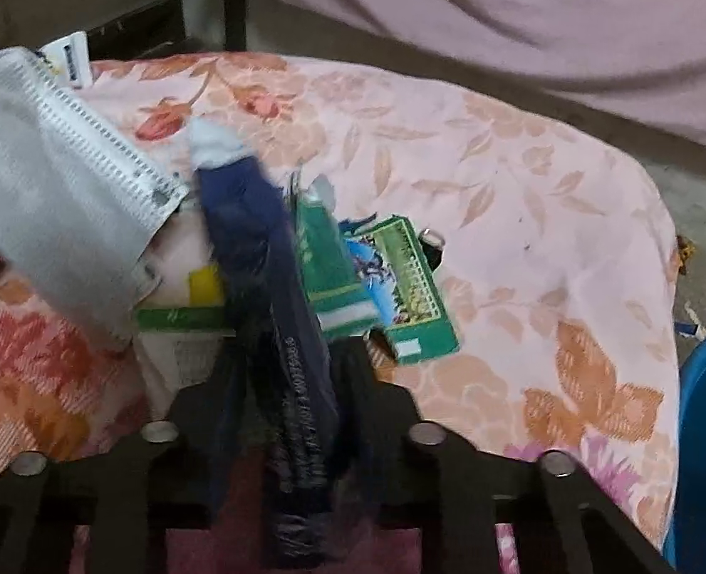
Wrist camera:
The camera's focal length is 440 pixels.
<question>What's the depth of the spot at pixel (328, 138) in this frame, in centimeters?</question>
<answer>23.0 centimeters</answer>
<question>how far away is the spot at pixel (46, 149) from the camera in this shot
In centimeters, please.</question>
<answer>9.7 centimeters</answer>
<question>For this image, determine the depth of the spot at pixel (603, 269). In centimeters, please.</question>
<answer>18.5 centimeters</answer>
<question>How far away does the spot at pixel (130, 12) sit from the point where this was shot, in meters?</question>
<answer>1.039 meters</answer>
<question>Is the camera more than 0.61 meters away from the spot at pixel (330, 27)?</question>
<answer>Yes</answer>
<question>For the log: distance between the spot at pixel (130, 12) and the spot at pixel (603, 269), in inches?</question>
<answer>56.8 inches</answer>
